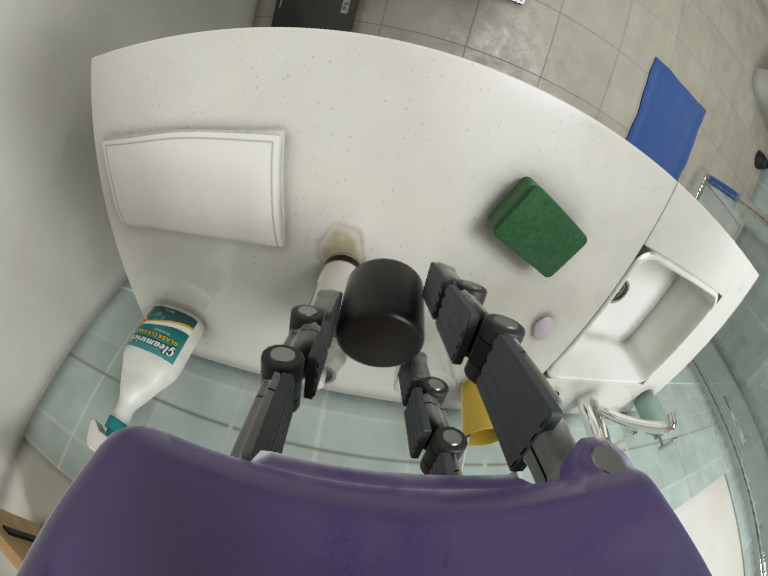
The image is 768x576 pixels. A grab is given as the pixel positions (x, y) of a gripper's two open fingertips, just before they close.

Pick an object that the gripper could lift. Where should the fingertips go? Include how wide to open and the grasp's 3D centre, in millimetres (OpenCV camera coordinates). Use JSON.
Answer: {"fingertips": [[508, 252], [563, 196]], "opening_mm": 86, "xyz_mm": [158, -66, 275]}

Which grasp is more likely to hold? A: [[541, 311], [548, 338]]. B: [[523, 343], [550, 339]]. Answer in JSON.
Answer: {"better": "A", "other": "misses"}

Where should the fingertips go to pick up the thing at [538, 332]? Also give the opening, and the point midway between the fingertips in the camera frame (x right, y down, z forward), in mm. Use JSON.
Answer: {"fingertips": [[525, 327], [557, 325]], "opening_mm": 53, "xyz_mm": [224, 55, 376]}

